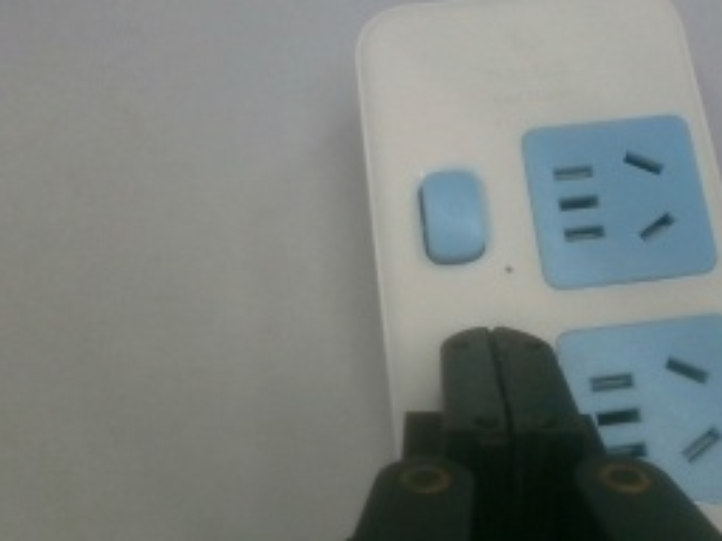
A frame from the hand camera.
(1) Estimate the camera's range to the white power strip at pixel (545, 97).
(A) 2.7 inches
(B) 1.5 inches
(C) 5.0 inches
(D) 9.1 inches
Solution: (C) 5.0 inches
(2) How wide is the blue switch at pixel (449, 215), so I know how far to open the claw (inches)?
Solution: 0.5 inches
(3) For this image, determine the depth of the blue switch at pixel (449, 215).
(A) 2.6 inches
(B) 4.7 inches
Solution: (B) 4.7 inches
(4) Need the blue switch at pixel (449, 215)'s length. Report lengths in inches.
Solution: 0.7 inches
